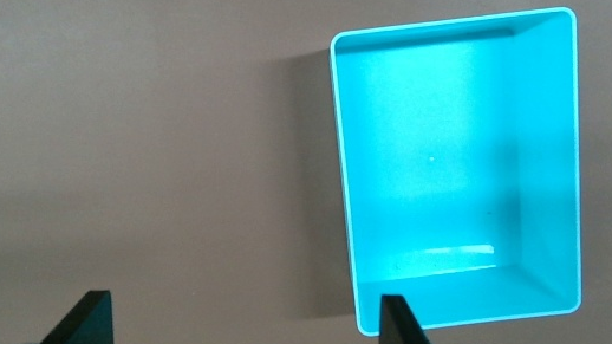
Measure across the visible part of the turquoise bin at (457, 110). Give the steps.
True span ~ 25.7 cm
Edge pixels: (343, 183), (578, 160)
Span in pixels = sqrt((578 - 343)**2 + (183 - 160)**2) = 236 px
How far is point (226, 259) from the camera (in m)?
0.59
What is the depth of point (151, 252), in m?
0.58
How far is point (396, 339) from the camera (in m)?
0.13
